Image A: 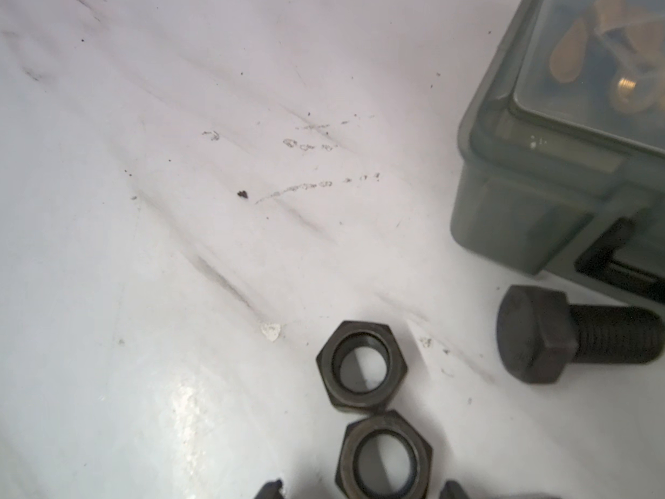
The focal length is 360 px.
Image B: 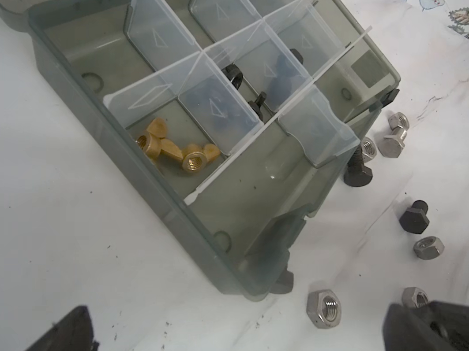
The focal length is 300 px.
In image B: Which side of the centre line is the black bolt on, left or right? right
